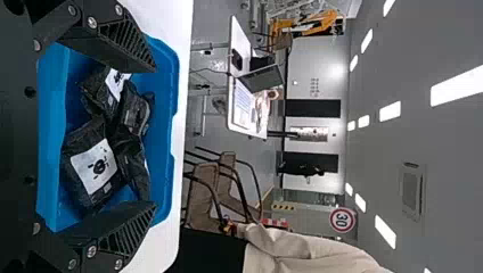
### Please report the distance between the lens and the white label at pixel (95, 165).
approx. 14.5 inches

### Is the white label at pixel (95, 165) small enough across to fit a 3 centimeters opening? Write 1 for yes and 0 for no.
0

